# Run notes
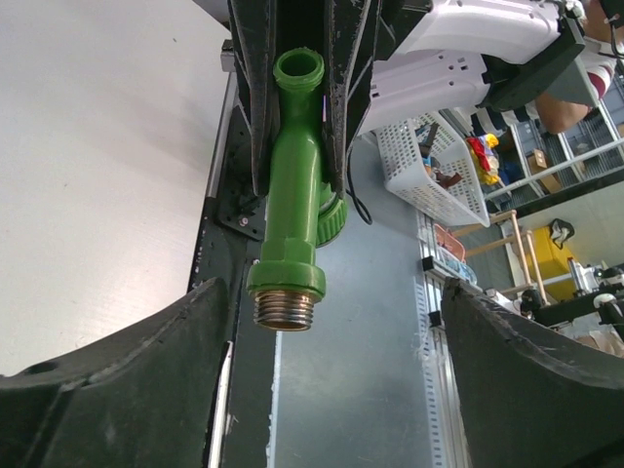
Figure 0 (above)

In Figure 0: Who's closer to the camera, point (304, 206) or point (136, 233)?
Of the two, point (304, 206) and point (136, 233), the one nearest the camera is point (304, 206).
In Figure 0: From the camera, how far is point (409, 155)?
The distance between the lens and point (409, 155) is 81cm.
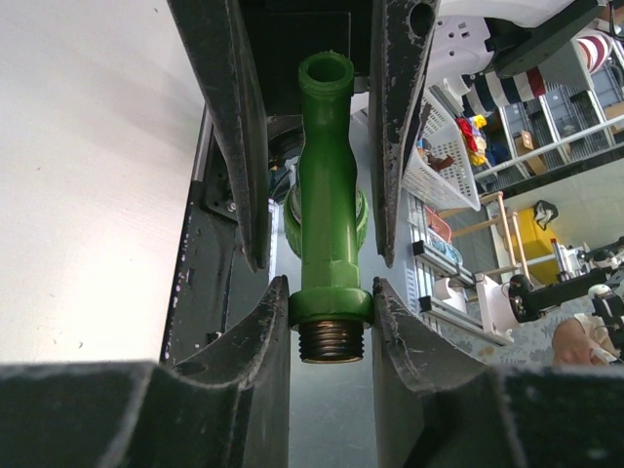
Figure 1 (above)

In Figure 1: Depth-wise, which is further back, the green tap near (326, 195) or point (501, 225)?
Checking the green tap near (326, 195) against point (501, 225), the farther from the camera turns out to be point (501, 225).
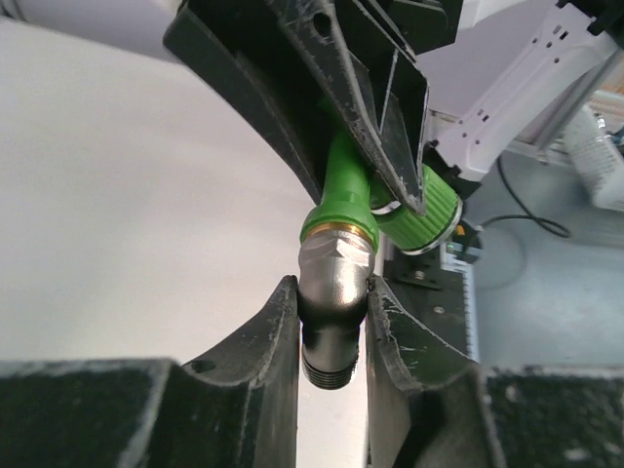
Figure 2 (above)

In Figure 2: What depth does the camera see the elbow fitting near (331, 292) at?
Looking through the camera, the elbow fitting near (331, 292) is about 12cm away.
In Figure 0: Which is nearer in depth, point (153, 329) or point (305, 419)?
Between point (153, 329) and point (305, 419), the one more in the foreground is point (153, 329).
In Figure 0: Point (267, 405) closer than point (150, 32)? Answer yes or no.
yes
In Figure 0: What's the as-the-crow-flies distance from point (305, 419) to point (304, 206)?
Measured point to point, point (305, 419) and point (304, 206) are 43cm apart.
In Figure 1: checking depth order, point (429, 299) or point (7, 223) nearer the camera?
Looking at point (429, 299) and point (7, 223), the camera sits closer to point (7, 223).
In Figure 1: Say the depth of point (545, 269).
Point (545, 269) is at a depth of 364cm.
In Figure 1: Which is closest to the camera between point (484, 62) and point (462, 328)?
Of the two, point (484, 62) and point (462, 328), the one nearest the camera is point (484, 62).
